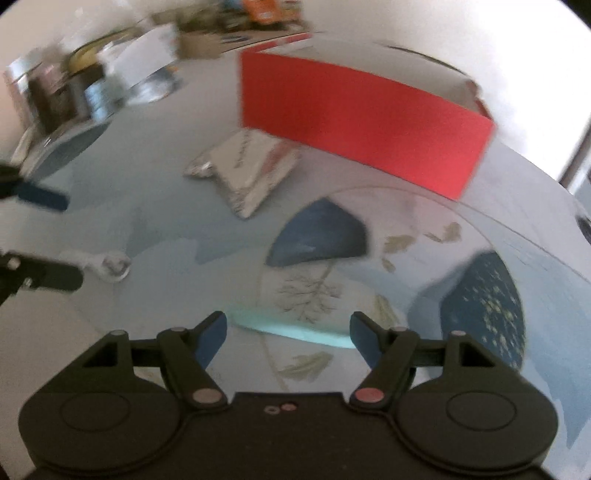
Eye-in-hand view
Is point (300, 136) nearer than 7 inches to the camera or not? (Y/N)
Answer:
N.
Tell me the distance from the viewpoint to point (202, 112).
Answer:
It's about 14.3 inches away.
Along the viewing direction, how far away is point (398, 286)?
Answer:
Estimated at 8.0 inches.
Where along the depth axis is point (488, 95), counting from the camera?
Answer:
Around 29.6 inches.
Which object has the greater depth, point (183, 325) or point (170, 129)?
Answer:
Looks like point (170, 129).
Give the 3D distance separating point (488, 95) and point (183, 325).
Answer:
approx 49.0 inches
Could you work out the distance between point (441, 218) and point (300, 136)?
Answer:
They're about 7.2 inches apart.
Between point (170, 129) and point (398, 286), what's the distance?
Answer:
Around 13.6 inches, point to point.
